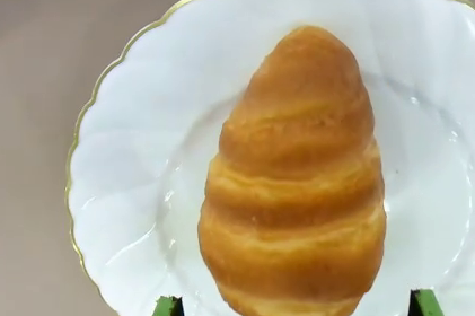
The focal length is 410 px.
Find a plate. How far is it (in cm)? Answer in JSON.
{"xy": [457, 140], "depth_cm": 14.9}
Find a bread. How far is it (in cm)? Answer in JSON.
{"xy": [292, 190], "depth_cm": 12.4}
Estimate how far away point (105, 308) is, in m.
0.213
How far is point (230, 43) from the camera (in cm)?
12.9
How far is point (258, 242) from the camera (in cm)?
12.9
